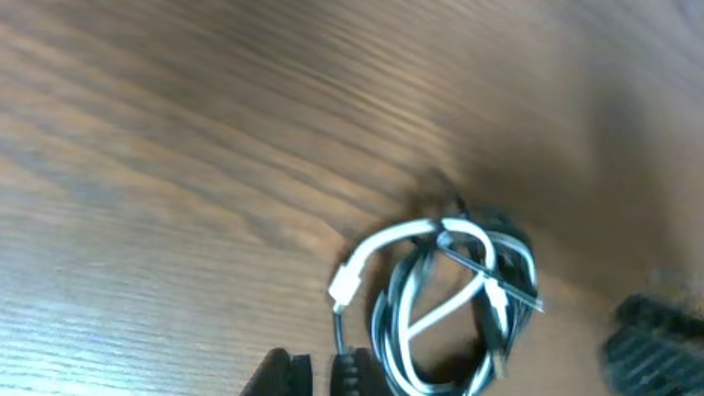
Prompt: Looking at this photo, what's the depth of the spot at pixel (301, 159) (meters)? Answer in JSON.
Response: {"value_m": 0.251}

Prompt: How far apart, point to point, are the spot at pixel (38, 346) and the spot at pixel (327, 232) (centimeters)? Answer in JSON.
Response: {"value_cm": 14.1}

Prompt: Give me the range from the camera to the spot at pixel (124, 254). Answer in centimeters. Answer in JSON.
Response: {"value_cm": 21.1}

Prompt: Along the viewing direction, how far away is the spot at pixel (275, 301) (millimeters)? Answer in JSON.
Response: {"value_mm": 245}

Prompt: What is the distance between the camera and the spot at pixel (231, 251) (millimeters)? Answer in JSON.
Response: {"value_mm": 234}

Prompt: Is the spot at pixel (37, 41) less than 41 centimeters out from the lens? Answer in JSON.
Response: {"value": true}

